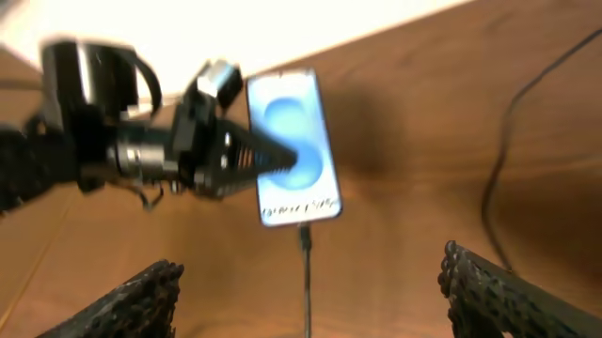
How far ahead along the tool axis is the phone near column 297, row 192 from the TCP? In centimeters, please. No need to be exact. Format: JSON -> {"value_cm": 17}
